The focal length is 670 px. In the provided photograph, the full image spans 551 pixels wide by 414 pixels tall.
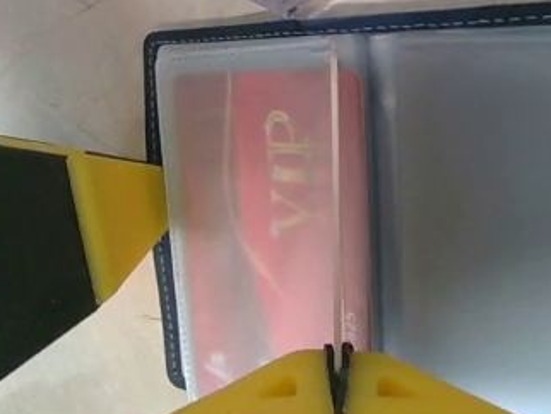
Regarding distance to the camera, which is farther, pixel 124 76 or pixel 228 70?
pixel 124 76

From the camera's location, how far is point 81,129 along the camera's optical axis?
0.225 m

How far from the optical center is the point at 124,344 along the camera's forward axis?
232 mm

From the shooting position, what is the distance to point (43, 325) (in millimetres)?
156

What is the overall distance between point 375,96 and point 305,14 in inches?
1.17

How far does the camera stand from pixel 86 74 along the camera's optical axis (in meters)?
0.217

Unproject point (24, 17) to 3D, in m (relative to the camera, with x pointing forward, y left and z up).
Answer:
(0.235, 0.087, 0.066)

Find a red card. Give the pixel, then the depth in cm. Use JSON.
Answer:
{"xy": [278, 221], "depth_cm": 15.5}

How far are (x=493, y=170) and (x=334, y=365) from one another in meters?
0.059

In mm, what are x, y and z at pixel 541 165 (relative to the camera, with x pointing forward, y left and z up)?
(120, -49, 8)

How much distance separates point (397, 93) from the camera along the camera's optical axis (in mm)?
137

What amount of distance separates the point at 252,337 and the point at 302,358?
0.080 metres

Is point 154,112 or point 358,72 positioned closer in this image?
point 358,72

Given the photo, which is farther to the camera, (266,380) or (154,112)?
(154,112)

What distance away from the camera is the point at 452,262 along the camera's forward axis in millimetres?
136

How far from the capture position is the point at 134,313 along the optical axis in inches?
8.88

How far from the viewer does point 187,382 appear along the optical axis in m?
0.187

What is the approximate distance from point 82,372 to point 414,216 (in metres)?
0.160
